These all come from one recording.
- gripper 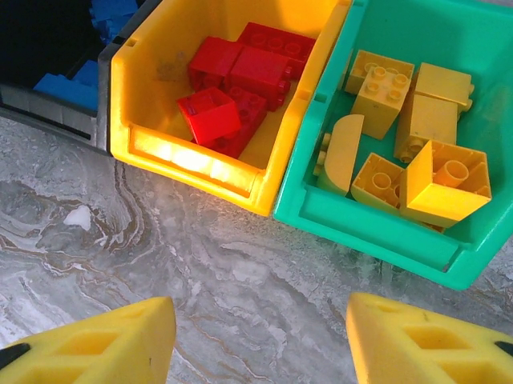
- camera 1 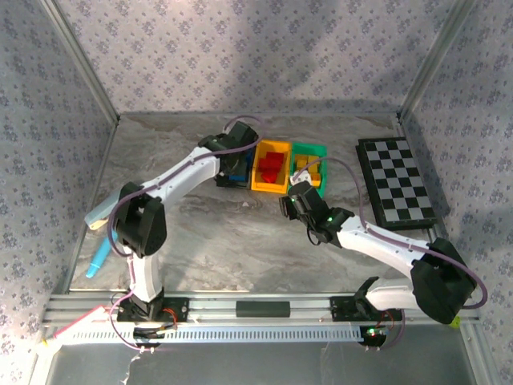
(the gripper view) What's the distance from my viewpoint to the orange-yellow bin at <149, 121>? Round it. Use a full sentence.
The orange-yellow bin at <149, 121> lies at roughly 23 cm from the camera.
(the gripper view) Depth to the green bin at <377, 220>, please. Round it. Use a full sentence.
The camera sees the green bin at <377, 220> at a depth of 18 cm.
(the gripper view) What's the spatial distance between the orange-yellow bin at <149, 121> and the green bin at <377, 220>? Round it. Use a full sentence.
The vector from the orange-yellow bin at <149, 121> to the green bin at <377, 220> has a length of 17 cm.
